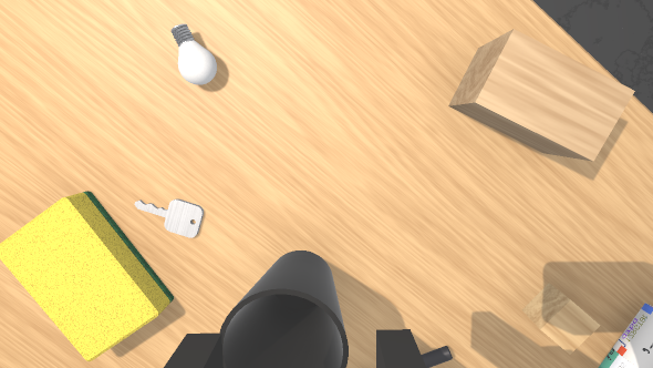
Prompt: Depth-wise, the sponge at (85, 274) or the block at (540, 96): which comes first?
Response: The block.

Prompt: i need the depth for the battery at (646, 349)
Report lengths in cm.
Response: ~27.3 centimetres.

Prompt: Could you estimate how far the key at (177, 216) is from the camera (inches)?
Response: ~11.7 inches.

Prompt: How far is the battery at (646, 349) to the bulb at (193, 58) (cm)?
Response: ~36.8 centimetres.

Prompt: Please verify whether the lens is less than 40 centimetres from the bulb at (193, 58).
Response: Yes.

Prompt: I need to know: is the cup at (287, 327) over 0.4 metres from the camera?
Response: No.

